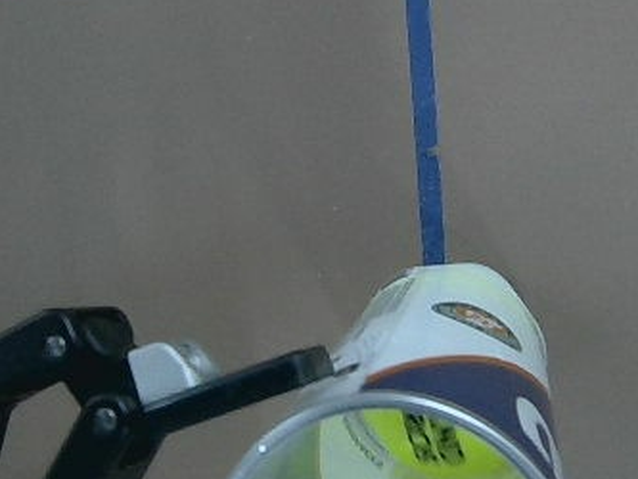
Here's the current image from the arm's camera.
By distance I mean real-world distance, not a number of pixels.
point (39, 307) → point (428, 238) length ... 189 millimeters
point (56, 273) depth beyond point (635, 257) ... 60 millimeters
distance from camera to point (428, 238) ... 381 millimeters
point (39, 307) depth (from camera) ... 428 millimeters
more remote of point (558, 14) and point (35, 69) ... point (35, 69)
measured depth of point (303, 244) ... 394 millimeters
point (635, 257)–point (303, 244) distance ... 141 millimeters
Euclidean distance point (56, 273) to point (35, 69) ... 96 millimeters
